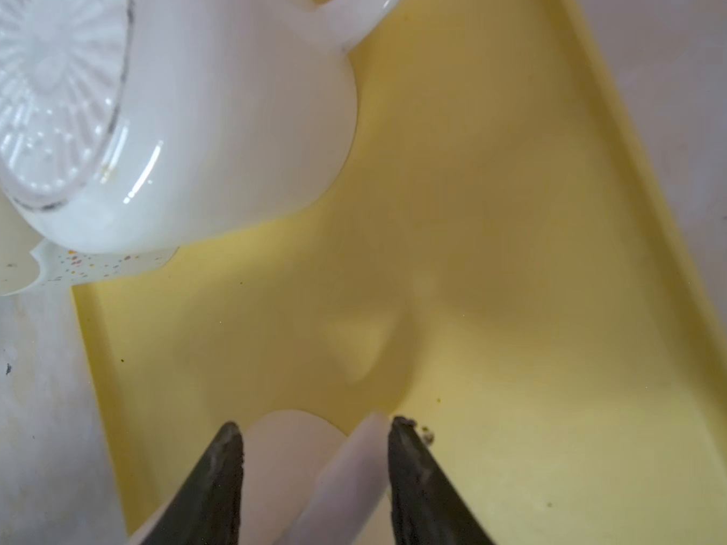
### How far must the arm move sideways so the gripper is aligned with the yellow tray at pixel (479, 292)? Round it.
Right by 6 centimeters.

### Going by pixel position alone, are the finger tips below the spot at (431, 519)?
No.

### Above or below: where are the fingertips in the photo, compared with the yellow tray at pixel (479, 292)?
Below.

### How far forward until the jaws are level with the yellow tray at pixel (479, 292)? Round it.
3 centimeters.

